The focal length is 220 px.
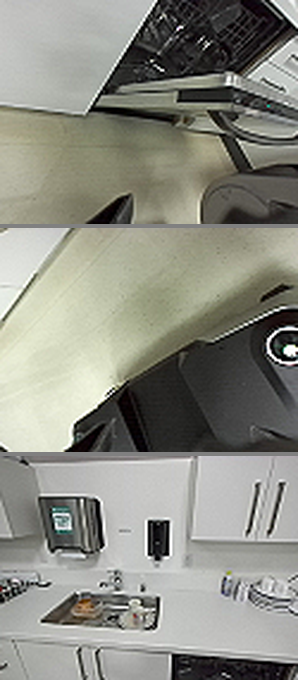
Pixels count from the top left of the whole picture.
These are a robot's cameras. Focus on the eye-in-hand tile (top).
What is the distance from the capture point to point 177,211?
1066 millimetres

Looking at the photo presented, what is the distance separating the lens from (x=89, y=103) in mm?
903

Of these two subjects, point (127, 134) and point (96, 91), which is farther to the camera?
point (127, 134)

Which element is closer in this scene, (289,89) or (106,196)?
(106,196)

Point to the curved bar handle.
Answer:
[268,141]

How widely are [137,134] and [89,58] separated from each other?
0.624 m

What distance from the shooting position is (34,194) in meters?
0.786

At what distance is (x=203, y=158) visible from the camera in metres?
1.445

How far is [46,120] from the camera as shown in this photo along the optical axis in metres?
0.975

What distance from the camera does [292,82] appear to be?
48.06 inches

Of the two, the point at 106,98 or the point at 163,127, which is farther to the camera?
the point at 163,127

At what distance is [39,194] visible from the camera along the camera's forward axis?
79.4 cm

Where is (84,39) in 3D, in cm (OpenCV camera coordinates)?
(-18.7, -21.4, 65.0)

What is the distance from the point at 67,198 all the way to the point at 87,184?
9.1cm

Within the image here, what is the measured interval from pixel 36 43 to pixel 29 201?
20.64 inches

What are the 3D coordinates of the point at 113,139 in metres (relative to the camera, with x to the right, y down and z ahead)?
(-0.180, 0.140, 1.120)

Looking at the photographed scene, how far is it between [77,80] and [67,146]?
0.341m

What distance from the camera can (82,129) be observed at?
3.443 feet
